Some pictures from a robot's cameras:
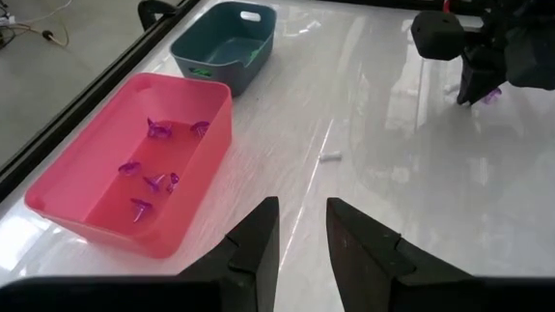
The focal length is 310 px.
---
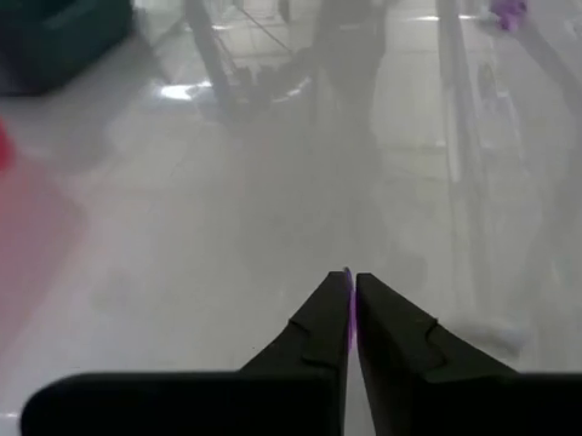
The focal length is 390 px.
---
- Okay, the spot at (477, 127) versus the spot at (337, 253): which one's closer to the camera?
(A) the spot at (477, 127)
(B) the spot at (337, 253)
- B
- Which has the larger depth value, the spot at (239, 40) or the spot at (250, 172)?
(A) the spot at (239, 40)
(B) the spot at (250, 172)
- A
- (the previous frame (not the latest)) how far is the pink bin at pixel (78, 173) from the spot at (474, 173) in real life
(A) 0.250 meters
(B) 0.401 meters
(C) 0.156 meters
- B
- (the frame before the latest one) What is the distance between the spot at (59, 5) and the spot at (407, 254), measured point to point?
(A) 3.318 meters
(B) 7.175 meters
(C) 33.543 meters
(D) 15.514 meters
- A
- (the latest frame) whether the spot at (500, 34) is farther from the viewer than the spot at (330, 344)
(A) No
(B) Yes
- B
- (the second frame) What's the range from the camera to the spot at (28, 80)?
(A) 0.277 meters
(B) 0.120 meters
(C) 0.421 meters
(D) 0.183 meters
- A
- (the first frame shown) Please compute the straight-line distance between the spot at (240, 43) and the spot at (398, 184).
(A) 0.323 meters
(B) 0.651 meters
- A
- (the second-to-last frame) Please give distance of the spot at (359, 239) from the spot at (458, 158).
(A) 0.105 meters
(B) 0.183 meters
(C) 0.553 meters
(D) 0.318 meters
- D
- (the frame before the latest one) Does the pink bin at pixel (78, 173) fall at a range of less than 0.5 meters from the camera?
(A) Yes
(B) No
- A
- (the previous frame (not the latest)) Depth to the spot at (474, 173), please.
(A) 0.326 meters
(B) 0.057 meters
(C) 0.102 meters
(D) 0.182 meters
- A
